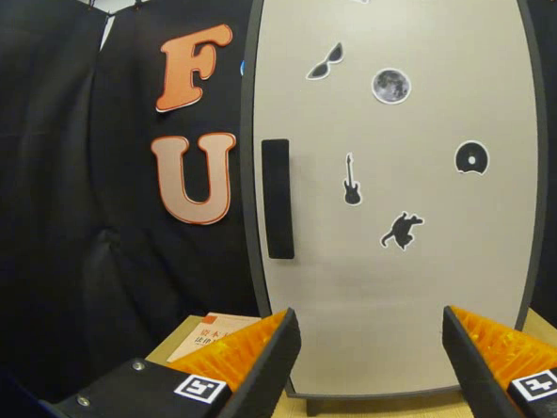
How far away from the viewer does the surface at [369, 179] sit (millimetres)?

328 millimetres.

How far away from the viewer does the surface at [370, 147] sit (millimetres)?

321 millimetres.

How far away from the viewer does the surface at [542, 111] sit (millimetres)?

256 millimetres.

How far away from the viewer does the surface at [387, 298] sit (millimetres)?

353 millimetres.

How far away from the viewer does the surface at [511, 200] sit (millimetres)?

291 millimetres.

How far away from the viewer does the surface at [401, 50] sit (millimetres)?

290 millimetres.

